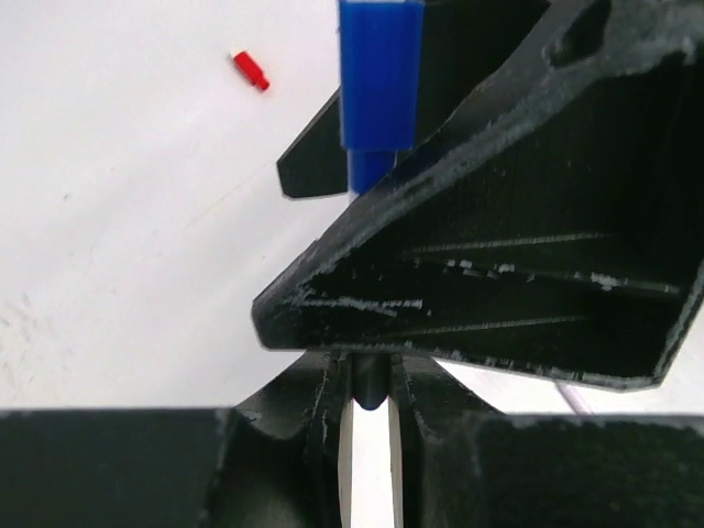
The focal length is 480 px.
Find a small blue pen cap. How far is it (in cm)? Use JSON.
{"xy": [380, 24], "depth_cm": 7.3}
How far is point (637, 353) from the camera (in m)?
0.087
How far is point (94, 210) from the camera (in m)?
0.358
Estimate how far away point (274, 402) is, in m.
0.082
